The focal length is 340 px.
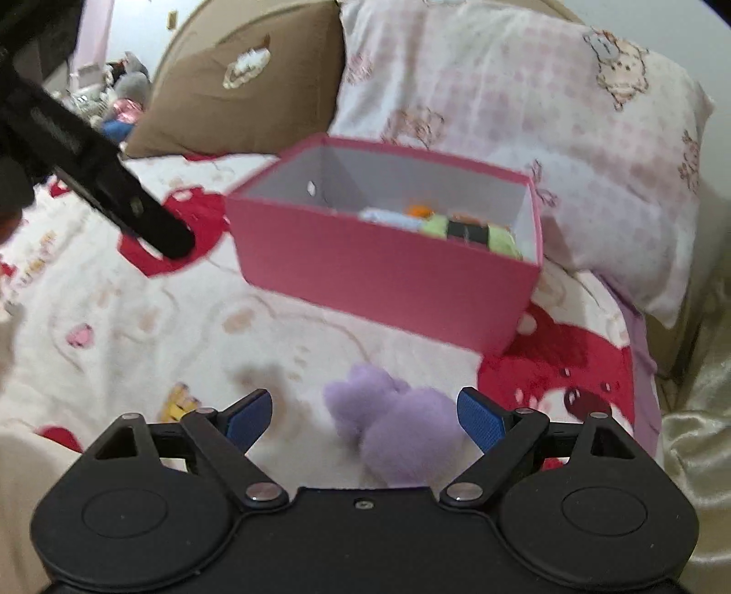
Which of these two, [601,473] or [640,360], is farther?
[640,360]

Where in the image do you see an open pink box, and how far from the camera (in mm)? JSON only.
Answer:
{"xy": [379, 269], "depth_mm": 269}

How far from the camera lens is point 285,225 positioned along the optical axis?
0.898 feet

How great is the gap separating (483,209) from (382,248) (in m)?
0.210

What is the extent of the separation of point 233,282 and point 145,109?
1.269 metres

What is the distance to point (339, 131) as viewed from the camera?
540 mm

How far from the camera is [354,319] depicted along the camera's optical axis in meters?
0.316

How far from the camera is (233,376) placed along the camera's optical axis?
0.261 metres

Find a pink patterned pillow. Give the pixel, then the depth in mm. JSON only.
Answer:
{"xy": [525, 100], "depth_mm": 355}

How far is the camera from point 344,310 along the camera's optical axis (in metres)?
0.320

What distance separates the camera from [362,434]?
21.3cm

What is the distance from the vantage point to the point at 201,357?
273 mm

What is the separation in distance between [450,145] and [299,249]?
0.304m

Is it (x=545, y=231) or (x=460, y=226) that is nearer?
(x=460, y=226)

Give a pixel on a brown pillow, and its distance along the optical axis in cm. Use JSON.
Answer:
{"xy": [242, 87], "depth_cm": 55.4}

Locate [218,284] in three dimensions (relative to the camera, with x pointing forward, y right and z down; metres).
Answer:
(0.346, -0.157, -0.034)

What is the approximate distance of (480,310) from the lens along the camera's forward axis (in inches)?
10.14

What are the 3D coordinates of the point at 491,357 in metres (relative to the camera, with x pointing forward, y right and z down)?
(0.284, 0.113, 0.037)

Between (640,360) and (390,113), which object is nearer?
(640,360)

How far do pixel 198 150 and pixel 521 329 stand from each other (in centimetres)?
72.3

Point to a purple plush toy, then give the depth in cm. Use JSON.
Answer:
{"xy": [402, 429], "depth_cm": 20.0}
